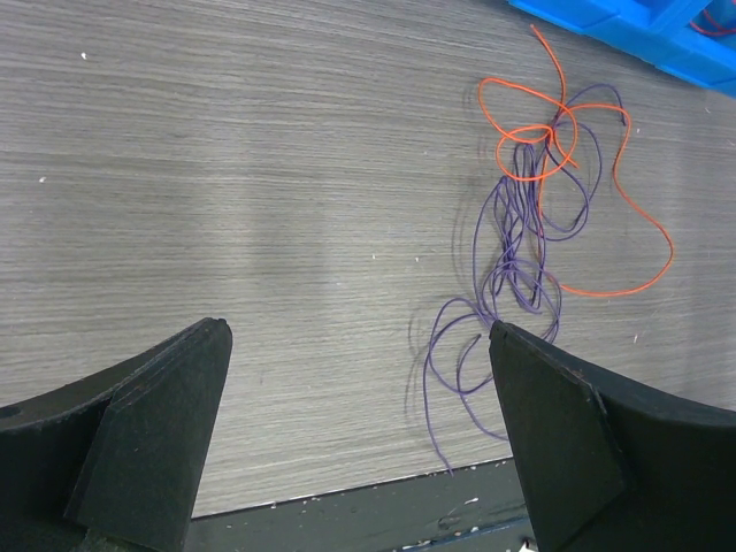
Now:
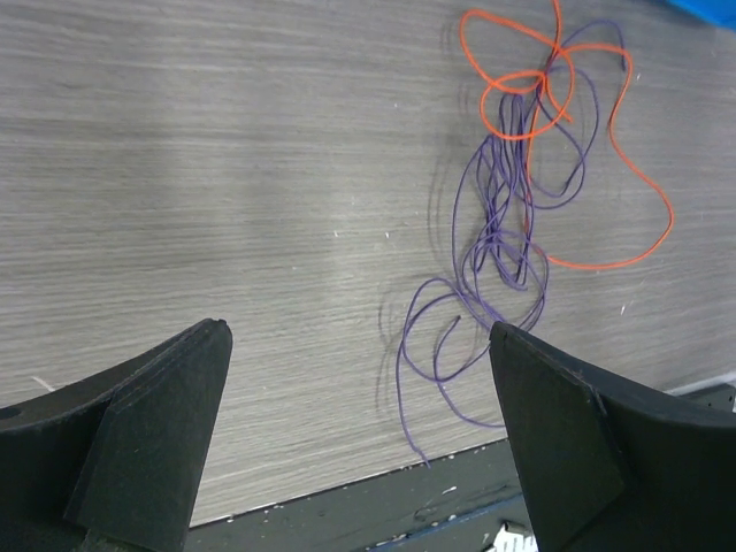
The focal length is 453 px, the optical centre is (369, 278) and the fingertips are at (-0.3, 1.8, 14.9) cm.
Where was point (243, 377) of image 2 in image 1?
[291, 376]
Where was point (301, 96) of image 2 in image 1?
[349, 144]
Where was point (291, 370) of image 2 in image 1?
[332, 373]
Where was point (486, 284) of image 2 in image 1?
[504, 307]
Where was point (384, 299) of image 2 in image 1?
[414, 315]
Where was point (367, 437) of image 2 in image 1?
[396, 440]
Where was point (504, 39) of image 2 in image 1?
[516, 100]
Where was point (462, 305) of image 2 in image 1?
[483, 324]
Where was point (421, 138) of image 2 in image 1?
[446, 179]
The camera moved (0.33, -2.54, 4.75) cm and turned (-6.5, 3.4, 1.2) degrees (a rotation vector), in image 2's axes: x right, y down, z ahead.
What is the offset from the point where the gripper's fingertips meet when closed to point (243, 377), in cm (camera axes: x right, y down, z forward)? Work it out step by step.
In image 1: (291, 376)
Lens distortion: small
With the camera's turn undone = (291, 376) rotated by (6.5, -3.4, -1.2) degrees = (266, 326)
Parallax in y = 326 − 377 = -51 px
Pixels from centre = 326 − 278 = 48 px
Depth = (focal length × move down − pixels from centre × move ahead) ÷ parallax = (453 × (-2.54) − 48 × 4.75) ÷ (-51) = (-1150.62 − 228) ÷ (-51) = -1378.62 ÷ (-51) = 27.0 cm
Right of the camera = (x − centre x) × depth ÷ focal length = (243 − 369) × 27.0 ÷ 453 = -7.5 cm
Down from the camera = (y − centre y) × depth ÷ focal length = (377 − 278) × 27.0 ÷ 453 = 5.9 cm
From the fingertips = (right, down, depth) − fingertips = (-7.5, 5.9, 27.0) − (-0.3, 1.8, 14.9) = (-7.2, 4.1, 12.1) cm
Between the fingers? no
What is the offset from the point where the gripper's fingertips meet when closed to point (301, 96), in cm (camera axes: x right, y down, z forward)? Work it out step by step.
In image 1: (349, 144)
Lens distortion: small
With the camera's turn undone = (349, 144) rotated by (6.5, -3.4, -1.2) degrees = (317, 86)
Parallax in x = 317 − 301 = 16 px
Pixels from centre = 317 − 369 = -52 px
Depth = (focal length × move right − pixels from centre × move ahead) ÷ parallax = (453 × 0.33 − (-52) × 4.75) ÷ 16 = (149.49 − (-247)) ÷ 16 = 396.49 ÷ 16 = 24.8 cm
Right of the camera = (x − centre x) × depth ÷ focal length = (301 − 369) × 24.8 ÷ 453 = -3.7 cm
Down from the camera = (y − centre y) × depth ÷ focal length = (96 − 278) × 24.8 ÷ 453 = -10.0 cm
From the fingertips = (right, down, depth) − fingertips = (-3.7, -10.0, 24.8) − (-0.3, 1.8, 14.9) = (-3.4, -11.8, 9.9) cm
Between the fingers? no
